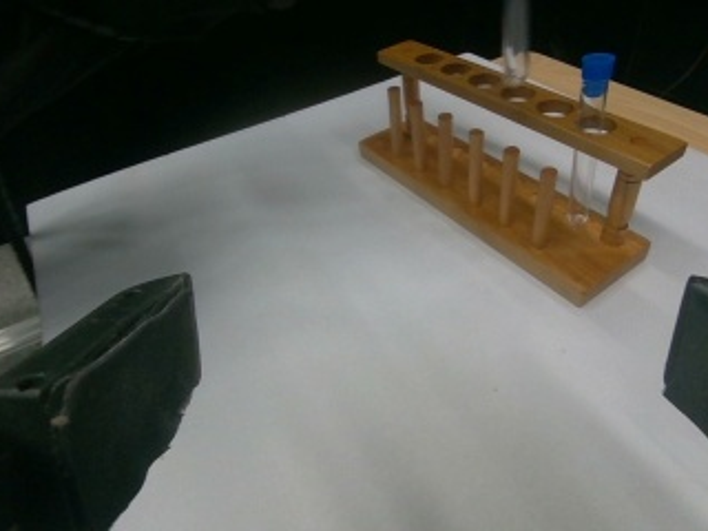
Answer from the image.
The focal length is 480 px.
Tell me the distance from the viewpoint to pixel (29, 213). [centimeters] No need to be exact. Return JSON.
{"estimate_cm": 44}
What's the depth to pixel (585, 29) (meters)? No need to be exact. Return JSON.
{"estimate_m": 1.34}
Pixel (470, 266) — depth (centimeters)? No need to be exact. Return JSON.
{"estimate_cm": 32}
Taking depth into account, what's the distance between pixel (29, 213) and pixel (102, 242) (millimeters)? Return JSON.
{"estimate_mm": 102}
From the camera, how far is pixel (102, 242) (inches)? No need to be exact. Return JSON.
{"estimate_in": 16}
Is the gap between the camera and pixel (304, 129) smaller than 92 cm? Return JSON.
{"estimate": true}
